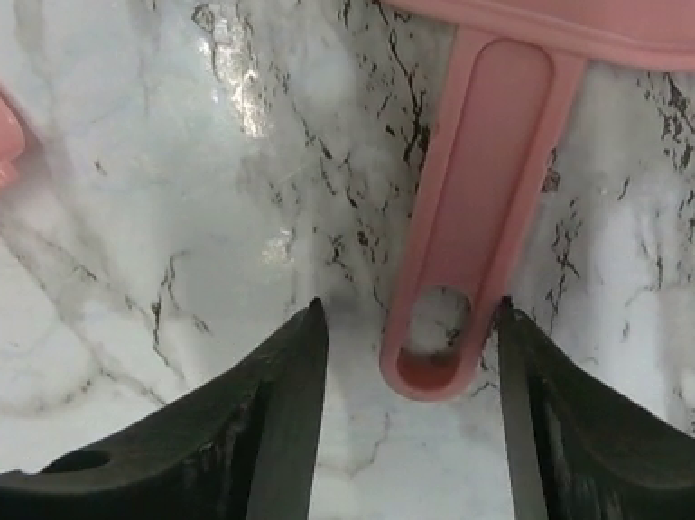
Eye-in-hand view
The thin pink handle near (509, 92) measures 2.2 cm across.
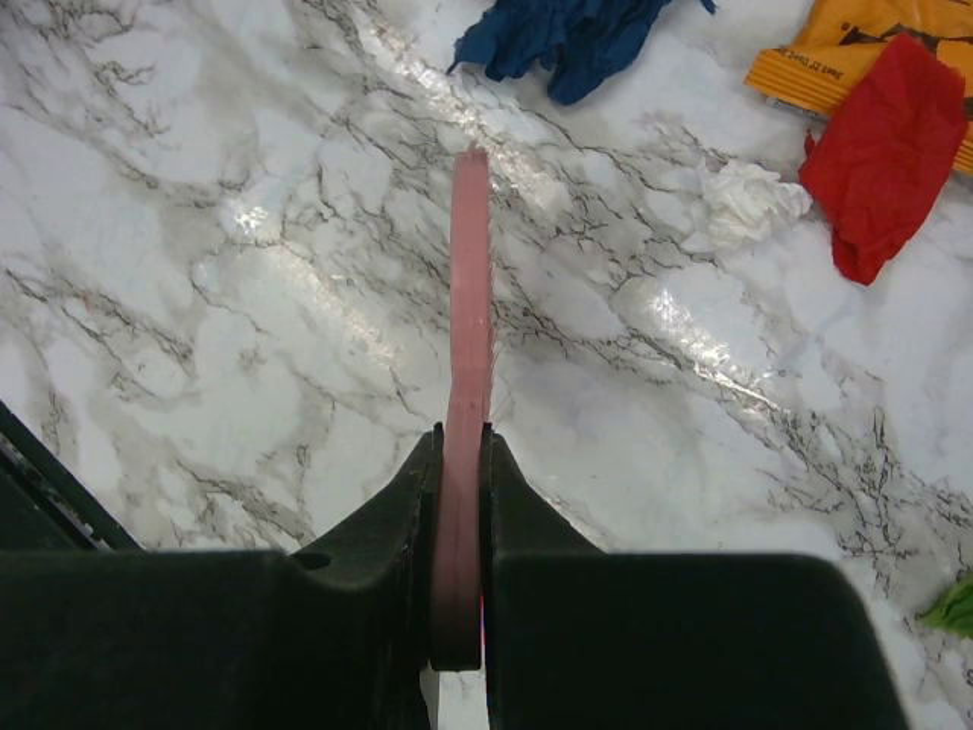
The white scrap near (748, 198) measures 4.5 cm across.
